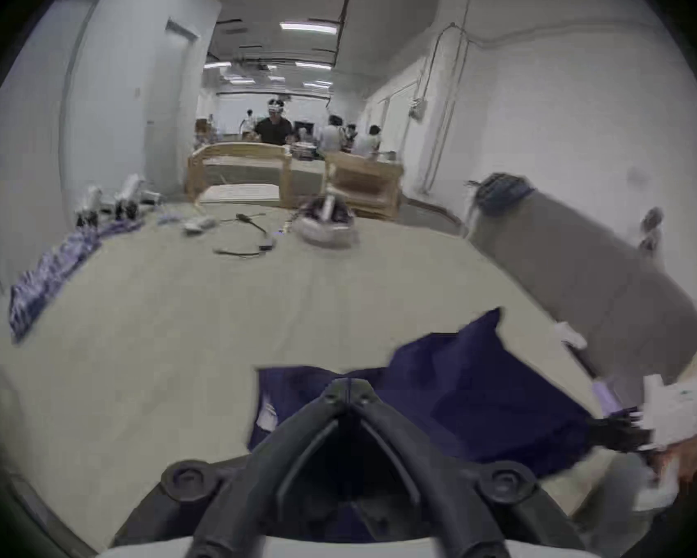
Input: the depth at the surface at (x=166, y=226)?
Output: The surface at (x=166, y=226) sits about 66.8 centimeters away.
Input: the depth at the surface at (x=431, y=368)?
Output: The surface at (x=431, y=368) sits about 34.7 centimeters away.
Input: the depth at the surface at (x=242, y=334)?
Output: The surface at (x=242, y=334) sits about 37.4 centimeters away.
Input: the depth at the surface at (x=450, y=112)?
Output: The surface at (x=450, y=112) sits about 285.2 centimeters away.
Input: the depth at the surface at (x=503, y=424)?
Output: The surface at (x=503, y=424) sits about 27.0 centimeters away.
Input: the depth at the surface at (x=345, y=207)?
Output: The surface at (x=345, y=207) sits about 84.3 centimeters away.
